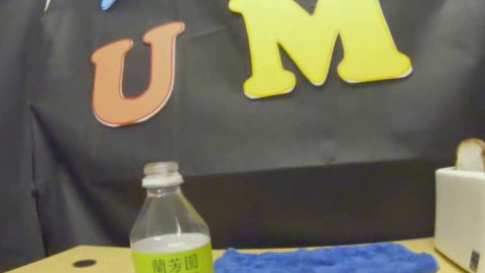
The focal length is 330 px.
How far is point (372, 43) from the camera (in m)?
0.56
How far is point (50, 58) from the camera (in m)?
1.05
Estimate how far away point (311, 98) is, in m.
0.63
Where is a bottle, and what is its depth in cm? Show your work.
Location: (168, 233)
Edge pixels: (135, 269), (211, 259)
Size in pixels = √((211 − 135)² + (269 − 259)²) = 77 px
Physical size ≈ 5.8 cm
Distance from the camera = focal length × physical size / size in pixels = 330 × 5.8 / 77 = 24.9 cm
